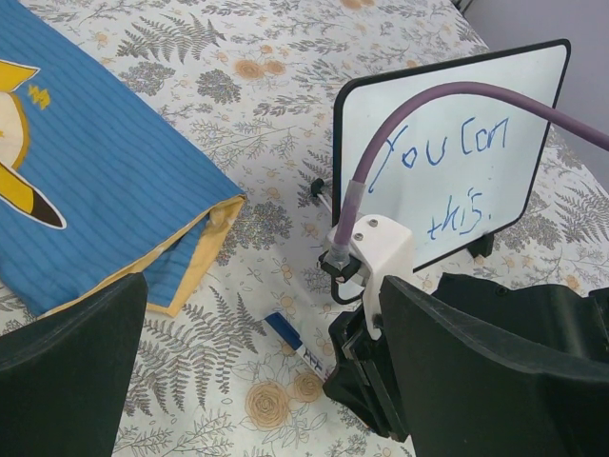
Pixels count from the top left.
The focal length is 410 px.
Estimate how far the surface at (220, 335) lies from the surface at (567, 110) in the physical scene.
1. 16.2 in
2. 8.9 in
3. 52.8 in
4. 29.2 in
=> 4. 29.2 in
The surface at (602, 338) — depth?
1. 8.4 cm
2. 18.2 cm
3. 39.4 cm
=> 2. 18.2 cm
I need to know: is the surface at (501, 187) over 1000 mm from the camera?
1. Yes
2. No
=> 2. No
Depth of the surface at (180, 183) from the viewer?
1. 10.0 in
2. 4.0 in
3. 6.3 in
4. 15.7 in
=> 4. 15.7 in
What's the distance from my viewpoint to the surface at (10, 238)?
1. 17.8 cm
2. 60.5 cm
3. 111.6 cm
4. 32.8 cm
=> 4. 32.8 cm
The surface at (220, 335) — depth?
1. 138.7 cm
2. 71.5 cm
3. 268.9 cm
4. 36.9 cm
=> 4. 36.9 cm
